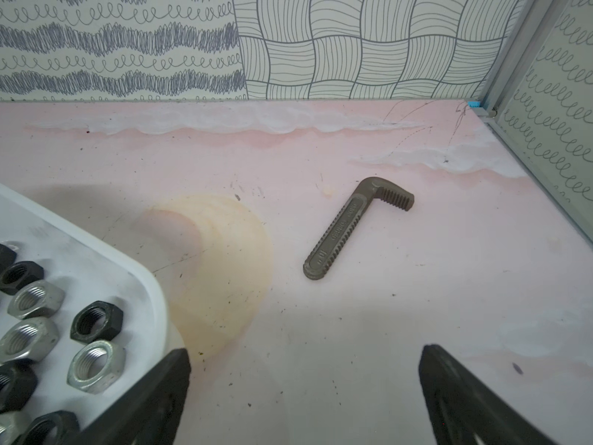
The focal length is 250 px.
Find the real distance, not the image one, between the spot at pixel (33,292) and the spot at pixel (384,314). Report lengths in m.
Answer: 0.249
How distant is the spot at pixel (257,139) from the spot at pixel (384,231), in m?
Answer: 0.188
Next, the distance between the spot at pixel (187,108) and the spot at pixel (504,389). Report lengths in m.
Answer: 0.436
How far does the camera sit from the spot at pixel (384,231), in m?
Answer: 0.222
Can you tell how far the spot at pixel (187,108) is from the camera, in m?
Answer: 0.366
